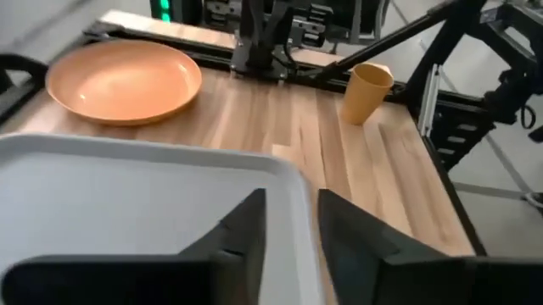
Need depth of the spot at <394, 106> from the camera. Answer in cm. It's about 64.4cm away.
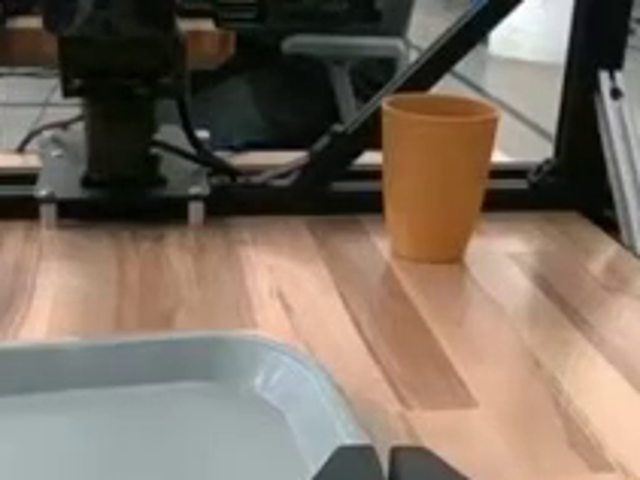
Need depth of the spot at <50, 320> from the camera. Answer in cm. It's about 55.9cm away.
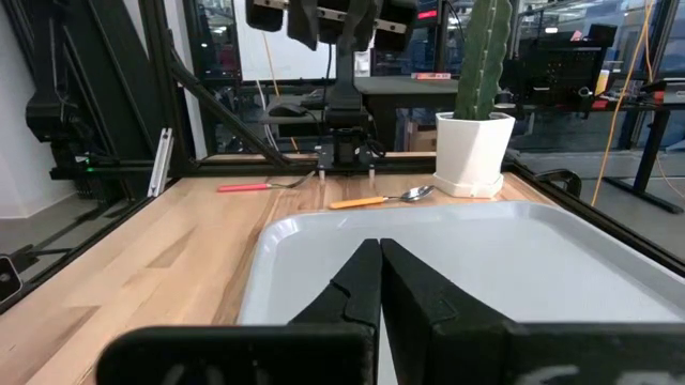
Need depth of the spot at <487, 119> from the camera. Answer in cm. It's about 62.2cm away.
